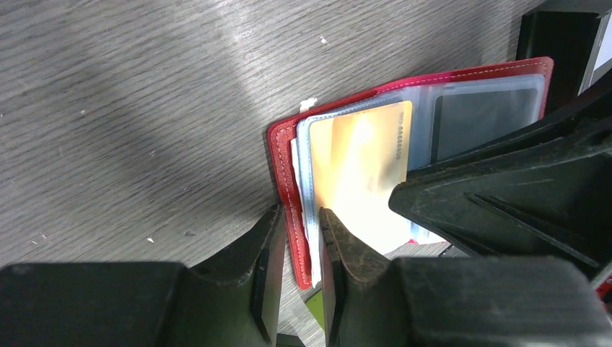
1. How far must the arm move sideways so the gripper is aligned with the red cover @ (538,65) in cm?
12.5 cm to the right
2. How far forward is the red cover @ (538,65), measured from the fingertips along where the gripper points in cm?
About 6.4 cm
